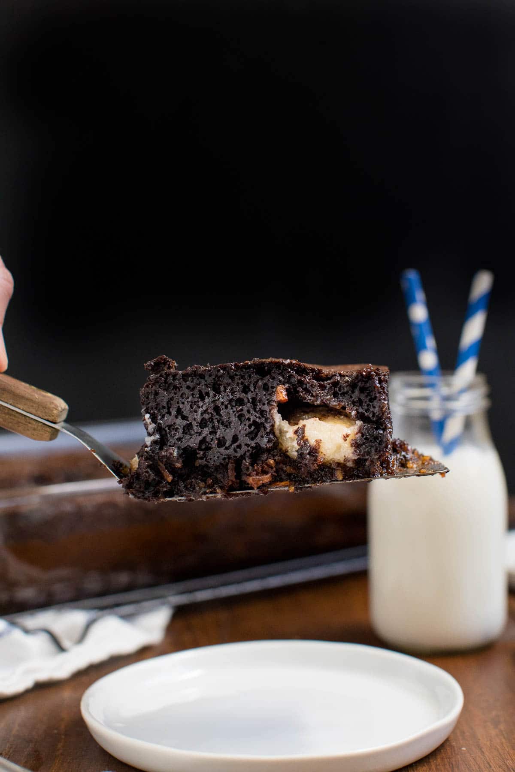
Relative to the camera, pixel (130, 429) sits at a depth of 72 centimeters.
The plate rim near (278, 759) has a depth from the camera of 39 centimeters.
Measured from the camera, the blue striped paper straw near (468, 350) is 55 centimeters away.
